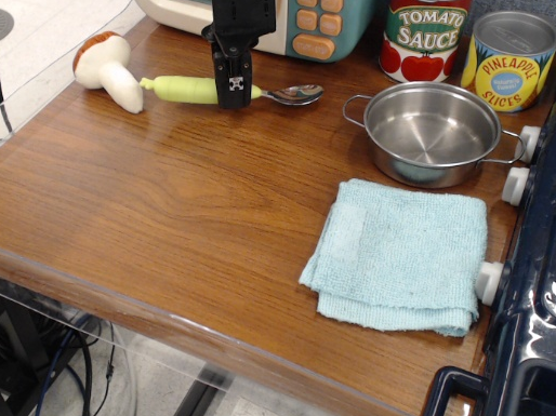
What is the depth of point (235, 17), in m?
0.490
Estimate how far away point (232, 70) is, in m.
0.489
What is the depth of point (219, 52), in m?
0.537
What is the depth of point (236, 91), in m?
0.525
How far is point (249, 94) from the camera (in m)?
0.521
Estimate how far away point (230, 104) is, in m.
0.532
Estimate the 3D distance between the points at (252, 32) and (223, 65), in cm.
3.3
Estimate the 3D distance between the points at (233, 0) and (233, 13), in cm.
1.0
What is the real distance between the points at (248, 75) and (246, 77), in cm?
0.2
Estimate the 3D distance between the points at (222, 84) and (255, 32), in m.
0.047
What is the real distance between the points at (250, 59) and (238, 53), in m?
0.028
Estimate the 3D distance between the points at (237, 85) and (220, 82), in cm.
2.6
